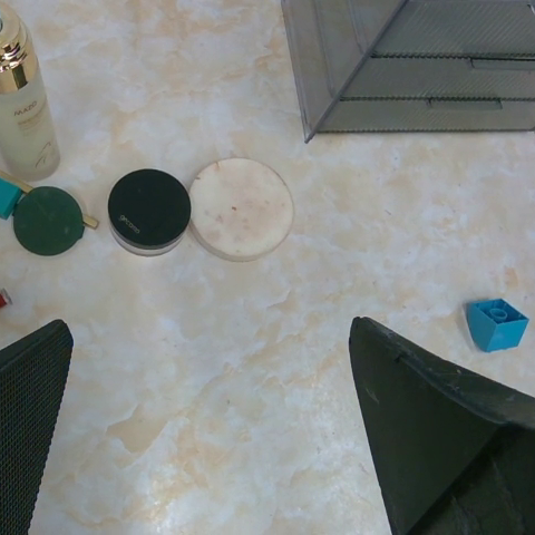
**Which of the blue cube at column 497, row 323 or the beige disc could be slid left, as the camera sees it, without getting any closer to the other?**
the beige disc

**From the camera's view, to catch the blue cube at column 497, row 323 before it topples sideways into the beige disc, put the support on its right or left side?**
left

